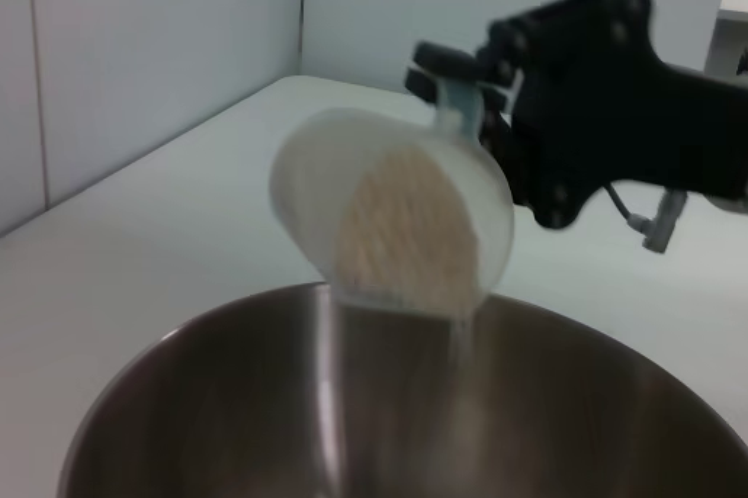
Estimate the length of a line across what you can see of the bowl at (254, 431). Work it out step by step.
Real size ~ 20.9 cm
Opposite edges: (98, 399), (702, 399)
Size in the image = 702 - 98 = 604 px
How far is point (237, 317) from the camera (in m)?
0.359
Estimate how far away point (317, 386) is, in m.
0.377
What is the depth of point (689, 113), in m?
0.336
